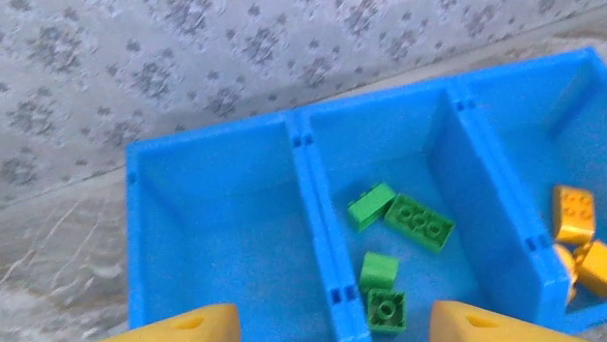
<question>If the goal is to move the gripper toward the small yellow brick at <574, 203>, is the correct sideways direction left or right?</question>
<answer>Right.</answer>
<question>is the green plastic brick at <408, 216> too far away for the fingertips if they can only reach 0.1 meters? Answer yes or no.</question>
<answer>Yes.</answer>
